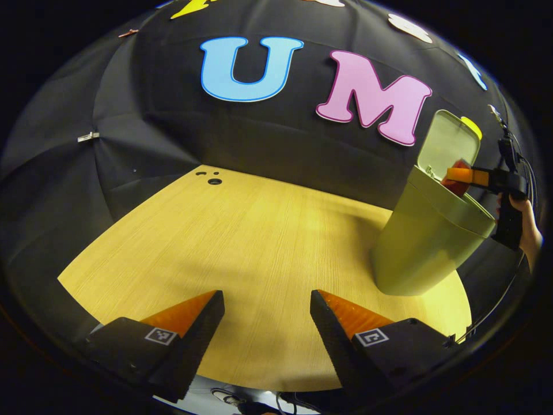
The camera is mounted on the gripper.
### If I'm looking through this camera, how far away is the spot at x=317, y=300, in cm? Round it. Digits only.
13

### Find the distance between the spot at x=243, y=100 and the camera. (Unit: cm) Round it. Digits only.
50

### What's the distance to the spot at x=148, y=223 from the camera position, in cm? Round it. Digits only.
40

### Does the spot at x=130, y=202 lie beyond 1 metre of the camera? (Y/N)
N

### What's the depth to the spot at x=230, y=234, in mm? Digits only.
446

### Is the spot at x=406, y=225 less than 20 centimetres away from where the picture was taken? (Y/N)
N

